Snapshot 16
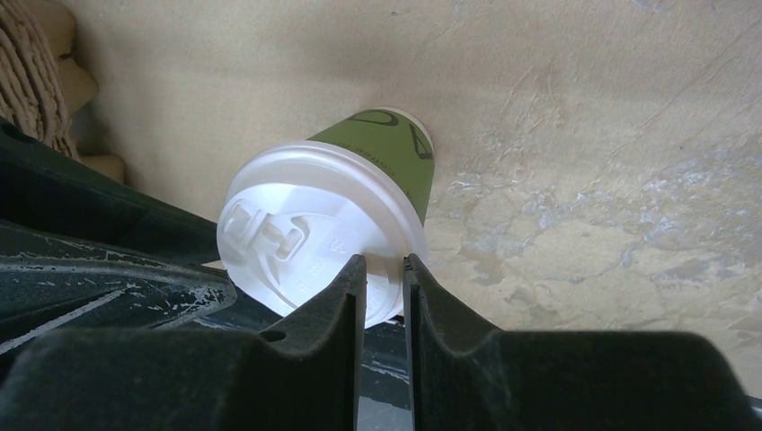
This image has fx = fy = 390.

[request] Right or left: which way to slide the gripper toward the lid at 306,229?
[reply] left
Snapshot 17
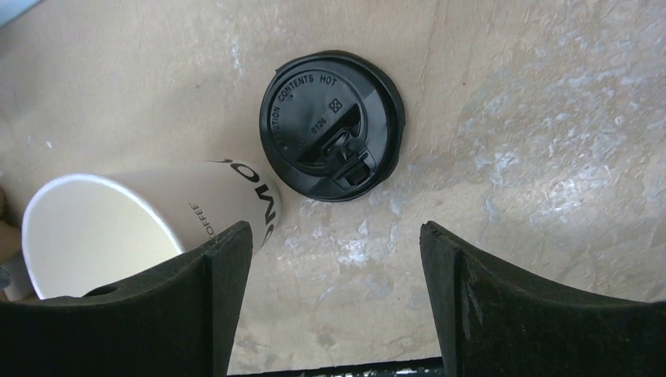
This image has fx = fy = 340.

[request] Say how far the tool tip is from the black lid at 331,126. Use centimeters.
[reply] 7
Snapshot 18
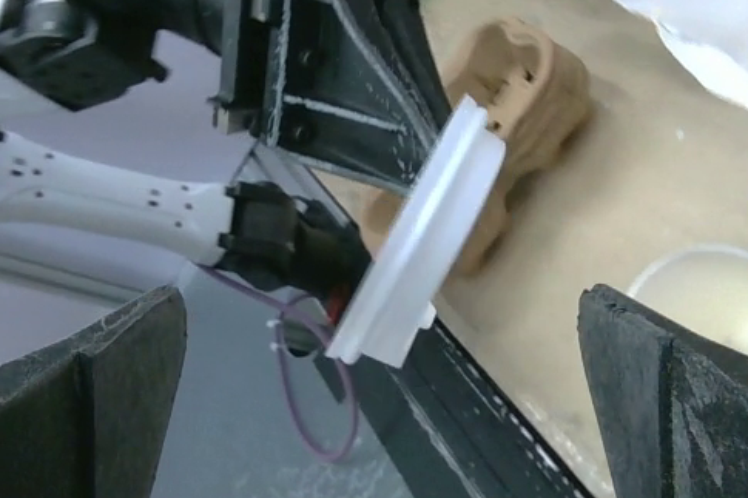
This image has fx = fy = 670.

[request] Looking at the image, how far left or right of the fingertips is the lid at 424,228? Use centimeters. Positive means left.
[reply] -1
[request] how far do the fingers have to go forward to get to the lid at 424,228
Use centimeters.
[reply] 2
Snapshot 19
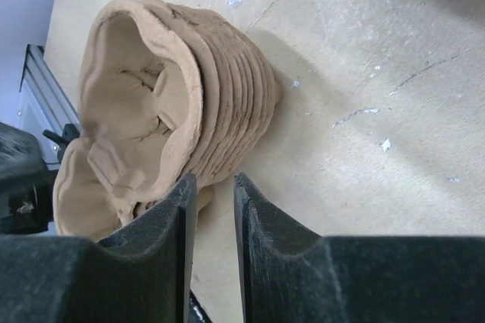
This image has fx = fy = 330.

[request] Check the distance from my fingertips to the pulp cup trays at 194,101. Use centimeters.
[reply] 4
